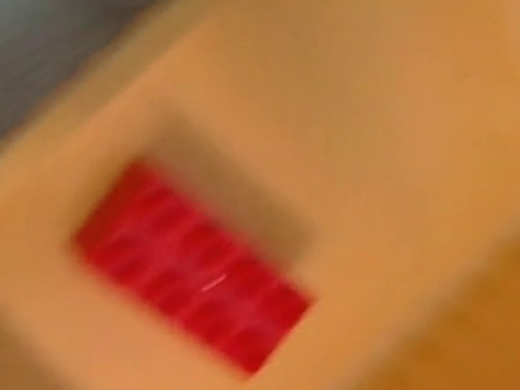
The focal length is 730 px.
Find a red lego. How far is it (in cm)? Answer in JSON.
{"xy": [148, 239], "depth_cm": 18.5}
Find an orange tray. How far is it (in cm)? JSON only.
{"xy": [482, 115], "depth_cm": 23.3}
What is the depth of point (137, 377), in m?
0.221
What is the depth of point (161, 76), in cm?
18.9
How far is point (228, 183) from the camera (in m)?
0.208
